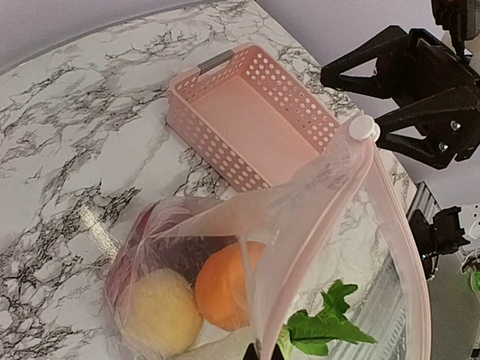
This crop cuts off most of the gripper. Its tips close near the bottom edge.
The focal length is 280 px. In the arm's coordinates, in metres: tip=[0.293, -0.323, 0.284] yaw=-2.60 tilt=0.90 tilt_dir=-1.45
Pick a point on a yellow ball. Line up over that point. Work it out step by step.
Yellow ball: pixel (159, 313)
Where the gripper would land: (191, 331)
Error right in the image ~ -0.023 m
Error up in the image ~ 0.012 m
Image right, in the arm's axes = (cos(yaw), sin(yaw)) = (cos(-2.60), sin(-2.60)) = (-0.857, -0.516)
Image up, in the arm's axes = (-sin(yaw), cos(yaw)) = (0.516, -0.857)
Move = error right * image right + error up * image up = -0.023 * (-0.857, -0.516) + 0.012 * (0.516, -0.857) = (0.026, 0.002) m
Goal = tip + move = (0.293, -0.323) + (0.026, 0.002) = (0.319, -0.321) m
Length of the move = sqrt(0.026**2 + 0.002**2) = 0.026 m
Lined up before moving (within 0.02 m)? 0.026 >= 0.02, so no
